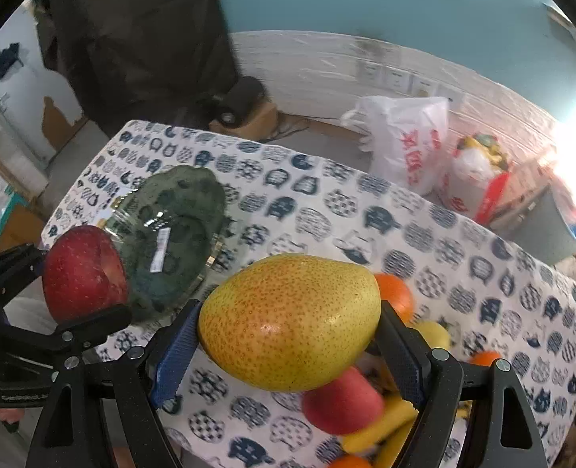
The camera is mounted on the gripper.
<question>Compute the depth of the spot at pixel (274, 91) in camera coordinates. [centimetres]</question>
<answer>88.7 cm</answer>
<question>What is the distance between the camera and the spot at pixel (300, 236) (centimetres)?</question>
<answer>28.6 cm</answer>
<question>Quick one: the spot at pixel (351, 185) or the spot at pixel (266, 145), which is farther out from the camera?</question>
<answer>The spot at pixel (266, 145)</answer>
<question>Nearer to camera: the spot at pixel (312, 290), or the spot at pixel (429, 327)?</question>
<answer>The spot at pixel (312, 290)</answer>
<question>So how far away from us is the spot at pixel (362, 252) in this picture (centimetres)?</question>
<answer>27.9 cm</answer>
